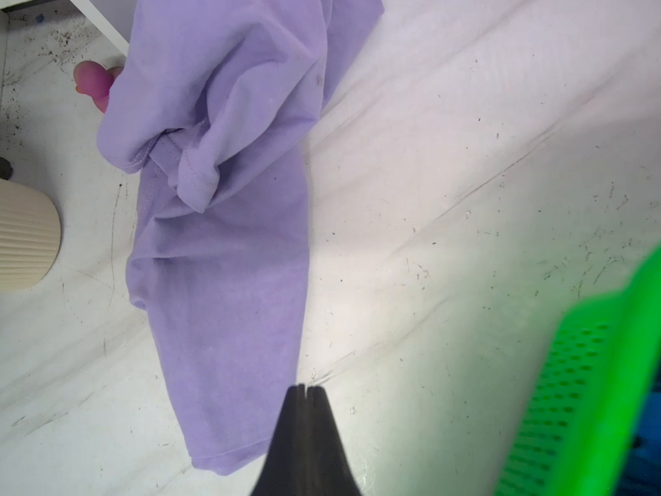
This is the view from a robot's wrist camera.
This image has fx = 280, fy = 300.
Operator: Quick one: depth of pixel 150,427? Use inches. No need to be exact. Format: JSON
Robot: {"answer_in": 9}
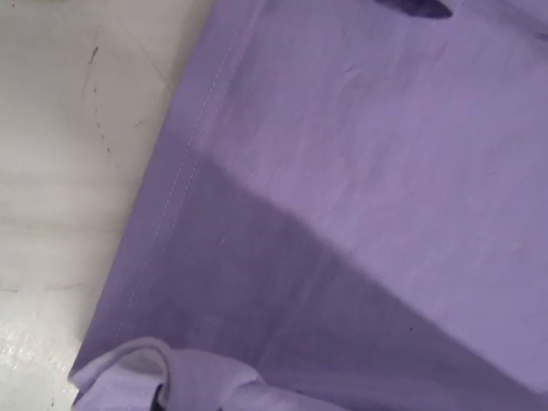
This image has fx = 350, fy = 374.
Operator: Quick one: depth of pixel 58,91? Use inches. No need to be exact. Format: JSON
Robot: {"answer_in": 5}
